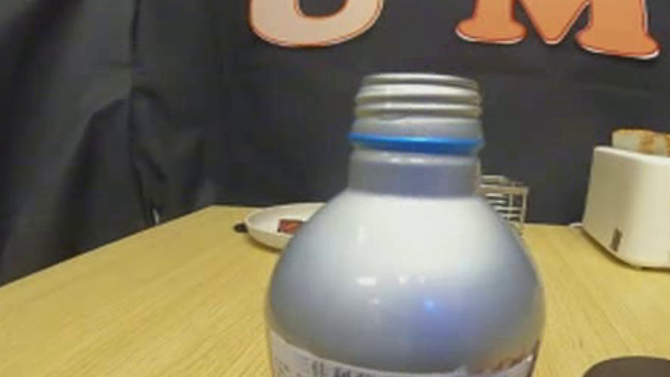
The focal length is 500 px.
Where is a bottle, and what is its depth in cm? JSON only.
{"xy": [406, 292], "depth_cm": 10.9}
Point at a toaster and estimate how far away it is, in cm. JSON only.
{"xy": [655, 198], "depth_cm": 50.9}
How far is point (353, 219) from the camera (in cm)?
11.9
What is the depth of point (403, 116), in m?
0.113
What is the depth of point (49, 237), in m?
0.916
